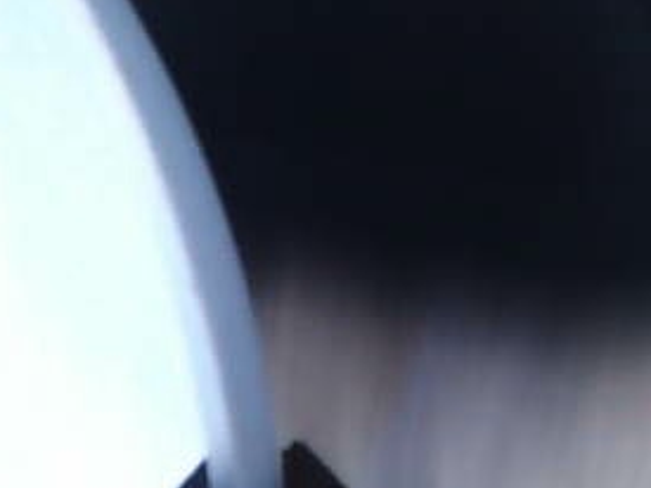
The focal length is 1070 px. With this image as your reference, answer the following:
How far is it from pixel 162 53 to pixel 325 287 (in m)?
0.05

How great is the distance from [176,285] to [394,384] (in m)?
0.10

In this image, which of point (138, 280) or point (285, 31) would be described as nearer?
point (138, 280)

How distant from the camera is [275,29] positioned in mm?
182

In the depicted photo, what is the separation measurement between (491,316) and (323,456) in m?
0.04

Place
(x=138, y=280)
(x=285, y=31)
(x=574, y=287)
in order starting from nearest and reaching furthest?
(x=138, y=280) < (x=574, y=287) < (x=285, y=31)

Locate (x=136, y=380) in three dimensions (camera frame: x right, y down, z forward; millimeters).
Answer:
(-24, 17, 134)

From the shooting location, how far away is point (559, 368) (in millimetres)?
167

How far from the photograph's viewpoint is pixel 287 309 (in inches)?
7.68

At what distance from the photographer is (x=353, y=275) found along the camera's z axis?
0.600 feet

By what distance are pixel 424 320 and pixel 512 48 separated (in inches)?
1.88

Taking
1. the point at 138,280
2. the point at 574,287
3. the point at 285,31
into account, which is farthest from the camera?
the point at 285,31

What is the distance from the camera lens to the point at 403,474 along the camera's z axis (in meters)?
0.18

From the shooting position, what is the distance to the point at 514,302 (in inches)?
6.54

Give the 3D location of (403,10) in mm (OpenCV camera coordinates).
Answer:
(12, -36, 168)

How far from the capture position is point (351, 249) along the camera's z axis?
178 mm

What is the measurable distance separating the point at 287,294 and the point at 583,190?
0.201 feet

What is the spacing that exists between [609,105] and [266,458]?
0.259 ft

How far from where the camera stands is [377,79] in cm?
17.2

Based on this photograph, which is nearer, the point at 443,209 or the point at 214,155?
the point at 443,209

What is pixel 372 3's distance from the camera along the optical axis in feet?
0.56

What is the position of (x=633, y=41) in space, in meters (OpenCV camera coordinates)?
(0.042, -0.028, 0.149)
